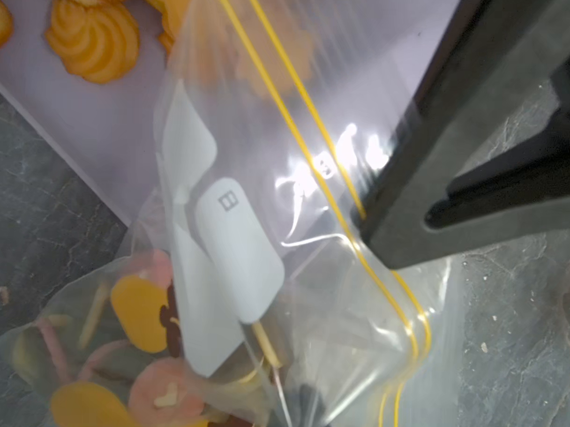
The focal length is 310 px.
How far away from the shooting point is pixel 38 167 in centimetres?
16.5

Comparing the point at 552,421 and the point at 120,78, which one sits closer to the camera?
the point at 120,78

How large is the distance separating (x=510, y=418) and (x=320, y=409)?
20.1cm

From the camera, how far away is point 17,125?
0.165m

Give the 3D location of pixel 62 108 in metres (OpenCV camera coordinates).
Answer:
(-0.112, -0.049, 0.166)

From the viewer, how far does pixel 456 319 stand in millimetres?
186

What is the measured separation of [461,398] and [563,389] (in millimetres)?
78

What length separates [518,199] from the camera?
70 millimetres

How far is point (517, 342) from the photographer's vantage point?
19.7 centimetres

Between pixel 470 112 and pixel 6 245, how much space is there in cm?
20.5

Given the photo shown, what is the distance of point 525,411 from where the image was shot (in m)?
0.196

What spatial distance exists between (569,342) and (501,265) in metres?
0.074

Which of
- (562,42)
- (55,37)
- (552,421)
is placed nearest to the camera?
(562,42)

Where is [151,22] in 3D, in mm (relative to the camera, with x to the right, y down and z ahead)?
(-70, -93, 173)

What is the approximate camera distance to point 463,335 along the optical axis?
0.190 metres

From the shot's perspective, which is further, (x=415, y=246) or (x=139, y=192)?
(x=139, y=192)

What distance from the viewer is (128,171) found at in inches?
6.64
